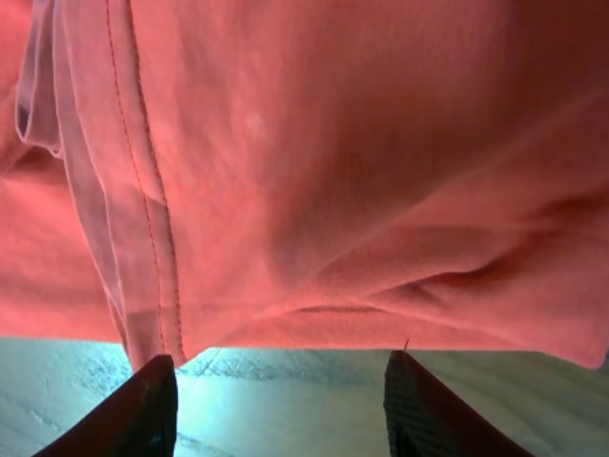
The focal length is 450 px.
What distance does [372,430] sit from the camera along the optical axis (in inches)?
7.32

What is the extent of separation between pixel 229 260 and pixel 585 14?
129 mm

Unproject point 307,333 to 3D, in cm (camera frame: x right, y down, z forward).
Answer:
(0.1, 4.0, 17.0)

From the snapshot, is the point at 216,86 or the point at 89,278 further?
the point at 89,278

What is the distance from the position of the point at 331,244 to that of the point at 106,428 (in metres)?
0.094

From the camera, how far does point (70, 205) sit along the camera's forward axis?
0.511ft

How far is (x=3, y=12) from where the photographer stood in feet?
0.439

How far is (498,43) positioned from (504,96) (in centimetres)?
1.5

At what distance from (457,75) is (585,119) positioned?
0.147 feet

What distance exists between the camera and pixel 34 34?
0.122 m

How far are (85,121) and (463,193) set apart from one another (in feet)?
0.390

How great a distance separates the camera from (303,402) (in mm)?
183

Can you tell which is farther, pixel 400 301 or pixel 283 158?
pixel 400 301

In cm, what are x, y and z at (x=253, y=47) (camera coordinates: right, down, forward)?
(-1.4, -4.9, 12.0)

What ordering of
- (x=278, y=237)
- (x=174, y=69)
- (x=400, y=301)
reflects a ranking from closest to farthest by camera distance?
(x=174, y=69), (x=278, y=237), (x=400, y=301)

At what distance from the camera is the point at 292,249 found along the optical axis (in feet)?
0.468

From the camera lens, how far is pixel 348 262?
15.6cm

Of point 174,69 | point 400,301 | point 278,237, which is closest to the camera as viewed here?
point 174,69

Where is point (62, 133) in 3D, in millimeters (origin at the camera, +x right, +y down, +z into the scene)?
(-70, -28, 125)

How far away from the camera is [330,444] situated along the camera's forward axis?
0.187 meters

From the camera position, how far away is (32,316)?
0.171 meters

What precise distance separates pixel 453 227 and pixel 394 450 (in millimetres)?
86

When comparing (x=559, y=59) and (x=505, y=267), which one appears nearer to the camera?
(x=559, y=59)
